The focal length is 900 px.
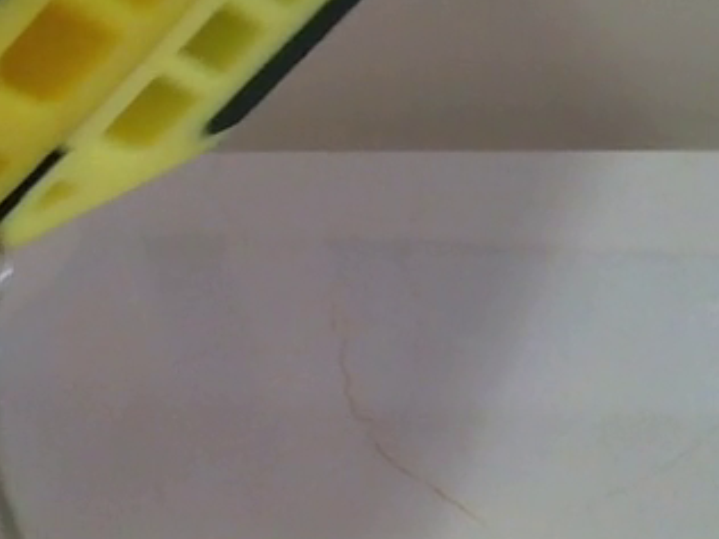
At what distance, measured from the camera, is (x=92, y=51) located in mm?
87

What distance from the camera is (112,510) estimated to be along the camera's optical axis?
0.368m

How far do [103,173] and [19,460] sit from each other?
1.137 ft

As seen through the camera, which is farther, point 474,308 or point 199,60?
point 474,308

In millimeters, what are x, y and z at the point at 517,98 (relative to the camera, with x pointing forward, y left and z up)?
(668, -112, 120)

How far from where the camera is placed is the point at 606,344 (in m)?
0.416

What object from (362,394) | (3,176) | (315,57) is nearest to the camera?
(3,176)

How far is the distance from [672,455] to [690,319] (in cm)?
9.3

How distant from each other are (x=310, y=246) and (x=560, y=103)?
9.06 inches

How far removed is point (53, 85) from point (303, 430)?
0.320 meters

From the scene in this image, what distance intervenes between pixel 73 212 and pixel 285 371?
334mm

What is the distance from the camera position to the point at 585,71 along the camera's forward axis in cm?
64.1

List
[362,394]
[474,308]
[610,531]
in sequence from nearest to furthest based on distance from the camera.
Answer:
1. [610,531]
2. [362,394]
3. [474,308]

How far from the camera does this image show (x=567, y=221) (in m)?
0.518

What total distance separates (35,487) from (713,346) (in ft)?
1.012

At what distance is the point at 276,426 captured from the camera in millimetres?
401

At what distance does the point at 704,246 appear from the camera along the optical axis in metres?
0.472

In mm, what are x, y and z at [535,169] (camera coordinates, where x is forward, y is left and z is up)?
(581, -109, 61)

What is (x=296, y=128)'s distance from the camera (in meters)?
0.748

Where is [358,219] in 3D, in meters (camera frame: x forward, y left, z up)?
(0.560, 0.002, 0.030)

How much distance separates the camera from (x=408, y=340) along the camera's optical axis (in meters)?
0.443

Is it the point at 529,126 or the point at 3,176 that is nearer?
the point at 3,176

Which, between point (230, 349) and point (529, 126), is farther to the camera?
point (529, 126)
